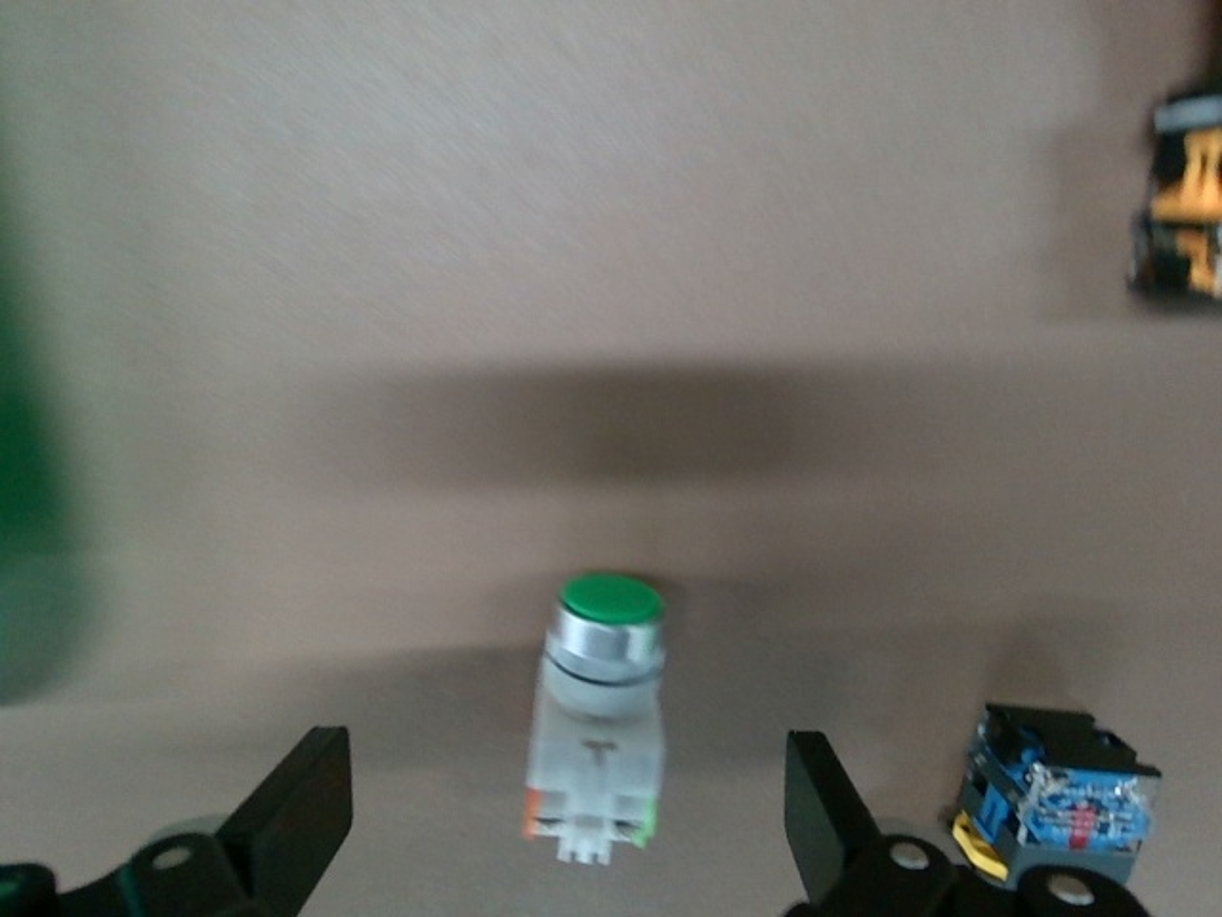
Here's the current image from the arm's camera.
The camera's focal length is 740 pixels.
The green button appears at a camera distance of 17.3 centimeters.
The estimate for the length of the green button is 7.3 centimeters.
For the green button, the width is 3.2 centimeters.
